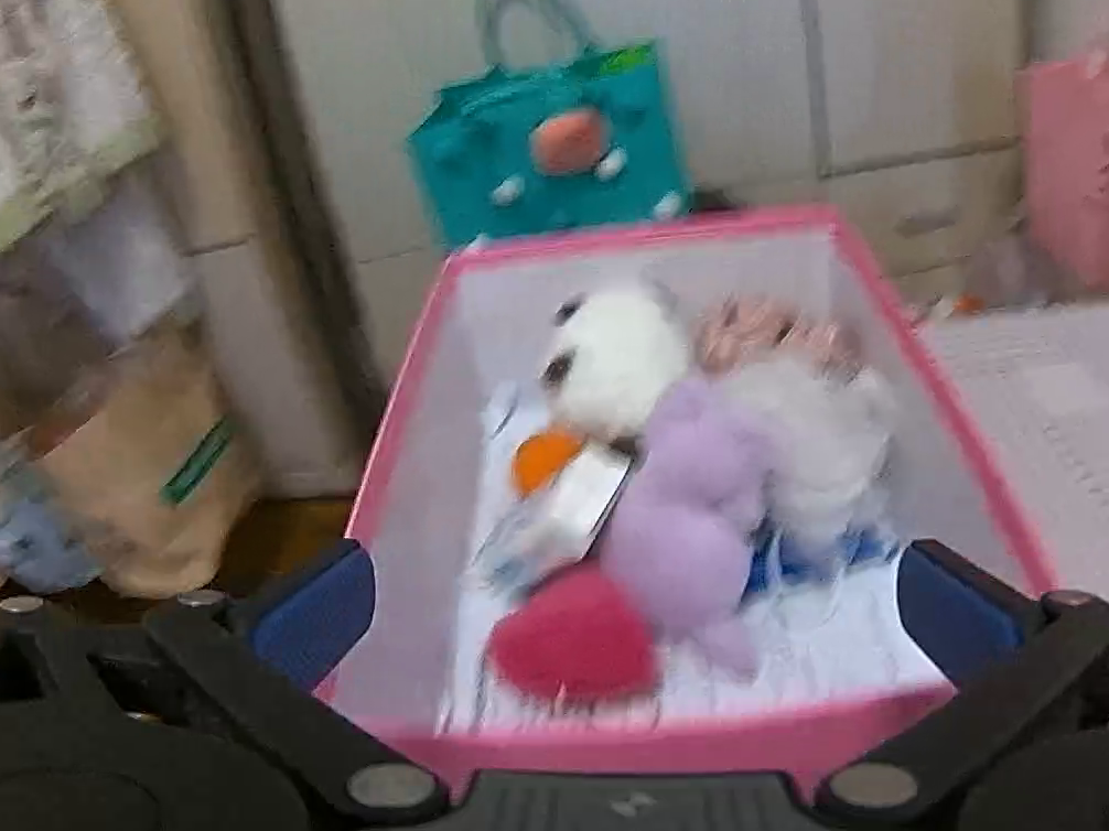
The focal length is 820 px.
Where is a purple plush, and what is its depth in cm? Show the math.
Position in the image: (675, 542)
Endpoints: (675, 641), (690, 378)
Size in the image = √((690 - 675)² + (641 - 378)²) = 263 px
True size ≈ 10.5 cm
Depth = focal length × true size / size in the image = 820 × 10.5 / 263 = 32.7 cm
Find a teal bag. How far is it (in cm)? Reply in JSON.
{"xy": [480, 174], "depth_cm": 90.6}
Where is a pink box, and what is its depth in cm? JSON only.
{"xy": [485, 328], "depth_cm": 44.2}
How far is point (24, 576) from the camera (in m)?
1.05
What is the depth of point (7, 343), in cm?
120.5
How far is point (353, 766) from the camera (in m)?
0.06
